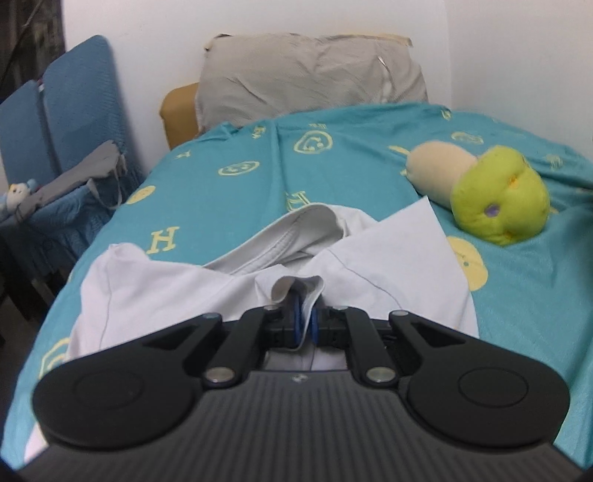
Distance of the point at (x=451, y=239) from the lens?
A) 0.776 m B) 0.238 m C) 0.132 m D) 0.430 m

B

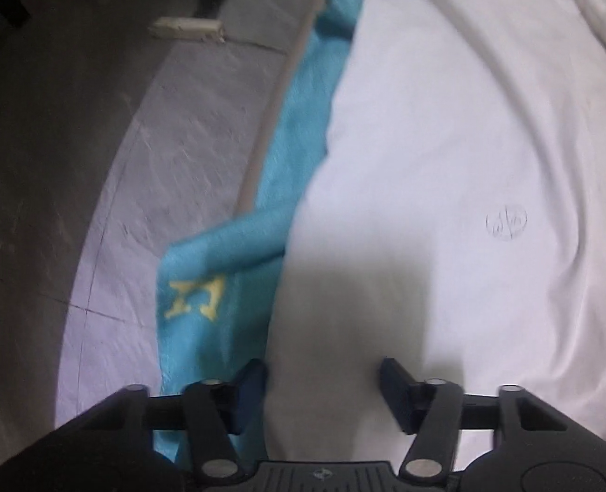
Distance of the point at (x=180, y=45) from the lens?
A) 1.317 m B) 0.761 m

B

